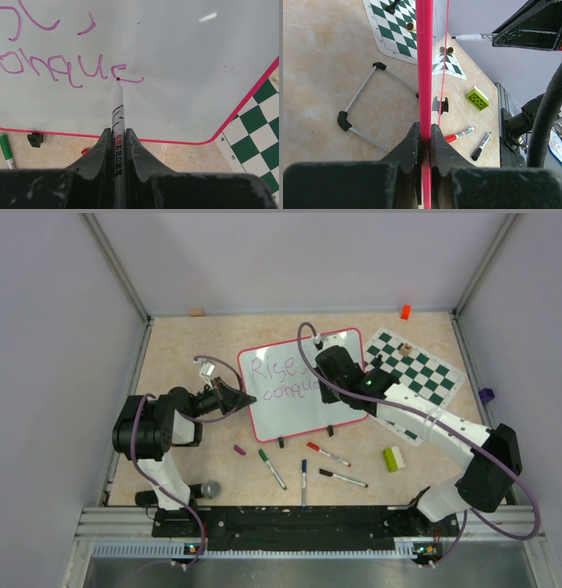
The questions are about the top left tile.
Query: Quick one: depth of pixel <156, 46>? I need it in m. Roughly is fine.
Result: 0.17
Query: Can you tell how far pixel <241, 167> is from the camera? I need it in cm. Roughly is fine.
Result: 33
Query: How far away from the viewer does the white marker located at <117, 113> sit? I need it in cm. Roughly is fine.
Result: 15
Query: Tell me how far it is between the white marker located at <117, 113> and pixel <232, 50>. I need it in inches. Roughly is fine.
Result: 4
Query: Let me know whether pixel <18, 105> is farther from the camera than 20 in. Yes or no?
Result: No.
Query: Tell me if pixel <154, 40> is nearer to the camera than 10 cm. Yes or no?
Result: No.
